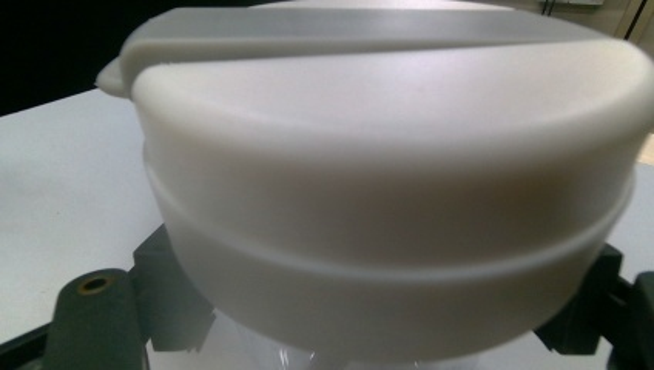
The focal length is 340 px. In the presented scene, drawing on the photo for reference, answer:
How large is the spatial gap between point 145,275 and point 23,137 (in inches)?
12.81

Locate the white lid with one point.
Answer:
[386, 178]

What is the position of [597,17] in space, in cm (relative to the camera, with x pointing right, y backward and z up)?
(84.9, -104.3, 52.3)

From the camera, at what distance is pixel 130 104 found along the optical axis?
346 millimetres

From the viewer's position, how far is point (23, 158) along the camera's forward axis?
26.4 centimetres

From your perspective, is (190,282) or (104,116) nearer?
(190,282)

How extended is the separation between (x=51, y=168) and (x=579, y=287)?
32.0cm

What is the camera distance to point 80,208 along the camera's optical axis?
21.4 cm

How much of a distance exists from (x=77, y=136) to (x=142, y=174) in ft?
0.342

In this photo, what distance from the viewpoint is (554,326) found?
0.077 metres

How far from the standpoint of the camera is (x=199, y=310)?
74mm

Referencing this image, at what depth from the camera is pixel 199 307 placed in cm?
7.4

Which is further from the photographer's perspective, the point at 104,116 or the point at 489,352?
the point at 104,116

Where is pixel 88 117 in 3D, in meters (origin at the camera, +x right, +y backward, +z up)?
(-0.230, -0.322, 0.065)

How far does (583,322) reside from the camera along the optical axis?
0.243ft

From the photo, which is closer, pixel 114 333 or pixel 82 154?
pixel 114 333

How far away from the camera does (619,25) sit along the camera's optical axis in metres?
1.021
